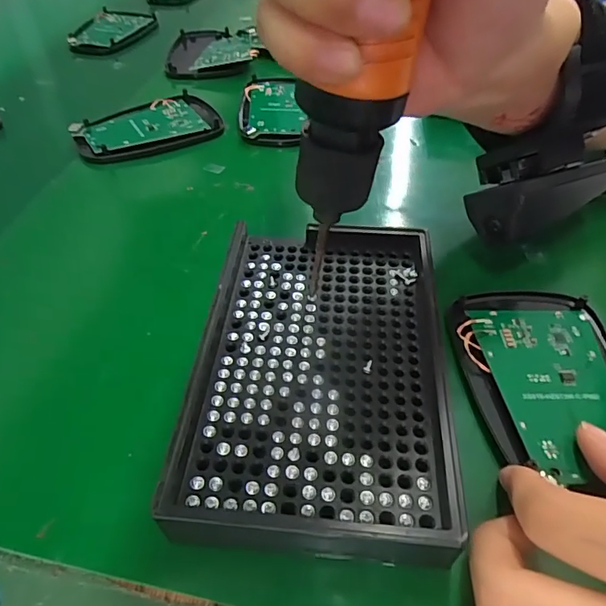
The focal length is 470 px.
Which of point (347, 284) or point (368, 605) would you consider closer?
point (368, 605)

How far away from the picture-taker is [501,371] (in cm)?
18.8

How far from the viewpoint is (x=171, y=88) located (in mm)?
396

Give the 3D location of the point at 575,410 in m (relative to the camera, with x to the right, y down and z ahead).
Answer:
(0.101, 0.040, 0.176)

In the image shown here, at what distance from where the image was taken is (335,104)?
0.430 feet

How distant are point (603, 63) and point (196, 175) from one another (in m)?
0.213

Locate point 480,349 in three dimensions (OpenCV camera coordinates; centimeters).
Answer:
(7.4, 1.9, 19.7)

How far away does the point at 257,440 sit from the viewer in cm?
16.1

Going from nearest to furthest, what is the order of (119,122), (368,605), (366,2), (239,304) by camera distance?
(366,2) < (368,605) < (239,304) < (119,122)

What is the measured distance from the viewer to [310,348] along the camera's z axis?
0.187 metres

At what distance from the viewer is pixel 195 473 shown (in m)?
0.153

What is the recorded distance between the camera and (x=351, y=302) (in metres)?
0.202

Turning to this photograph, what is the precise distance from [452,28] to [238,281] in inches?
4.98

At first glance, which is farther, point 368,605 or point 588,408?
point 588,408

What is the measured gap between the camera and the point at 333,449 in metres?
0.158

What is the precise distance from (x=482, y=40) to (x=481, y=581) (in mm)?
144

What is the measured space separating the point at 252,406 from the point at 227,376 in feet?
0.054

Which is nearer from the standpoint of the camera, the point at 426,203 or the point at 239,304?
the point at 239,304

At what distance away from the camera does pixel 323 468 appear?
153 mm

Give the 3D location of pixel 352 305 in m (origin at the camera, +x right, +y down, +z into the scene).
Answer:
(0.021, 0.001, 0.201)

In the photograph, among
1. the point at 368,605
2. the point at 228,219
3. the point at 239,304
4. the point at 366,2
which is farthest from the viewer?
the point at 228,219

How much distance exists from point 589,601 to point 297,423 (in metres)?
0.092
